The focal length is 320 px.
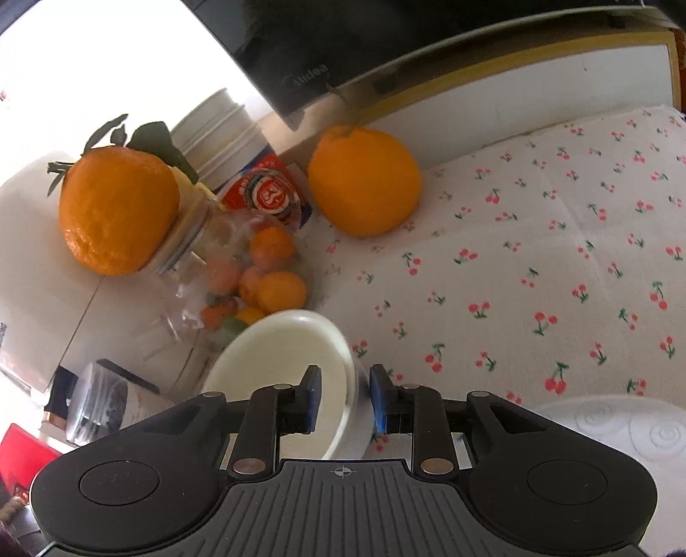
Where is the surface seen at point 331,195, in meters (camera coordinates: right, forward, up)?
(-0.010, 0.237, 0.077)

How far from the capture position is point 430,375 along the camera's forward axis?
179 millimetres

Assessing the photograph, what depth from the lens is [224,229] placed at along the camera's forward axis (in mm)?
219

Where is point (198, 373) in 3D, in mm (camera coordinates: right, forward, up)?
(-148, 293, -79)

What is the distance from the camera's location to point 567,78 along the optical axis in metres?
0.199

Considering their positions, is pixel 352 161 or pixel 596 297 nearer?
pixel 596 297

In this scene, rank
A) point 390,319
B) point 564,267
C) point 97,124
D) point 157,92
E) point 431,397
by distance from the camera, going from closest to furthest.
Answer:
point 431,397 < point 564,267 < point 390,319 < point 157,92 < point 97,124

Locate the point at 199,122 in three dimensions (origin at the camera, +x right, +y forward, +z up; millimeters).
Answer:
(-125, 225, 148)

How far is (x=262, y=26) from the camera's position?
0.172 meters

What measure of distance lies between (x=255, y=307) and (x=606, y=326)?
0.240 metres

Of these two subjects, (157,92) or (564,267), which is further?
(157,92)

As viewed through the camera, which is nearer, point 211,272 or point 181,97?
point 211,272

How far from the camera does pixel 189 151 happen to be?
23.3 cm

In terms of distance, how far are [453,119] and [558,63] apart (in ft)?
0.435

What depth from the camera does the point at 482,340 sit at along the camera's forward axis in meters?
0.173

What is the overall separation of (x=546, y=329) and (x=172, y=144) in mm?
291

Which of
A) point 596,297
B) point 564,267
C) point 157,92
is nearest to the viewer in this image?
point 596,297

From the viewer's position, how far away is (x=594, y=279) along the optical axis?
0.487 ft

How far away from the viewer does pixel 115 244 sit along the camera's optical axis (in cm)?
16.1

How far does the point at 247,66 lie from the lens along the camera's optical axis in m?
0.197

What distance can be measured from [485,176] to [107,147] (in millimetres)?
298

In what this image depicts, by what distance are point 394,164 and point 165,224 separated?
0.171 metres

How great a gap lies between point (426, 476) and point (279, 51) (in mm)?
268
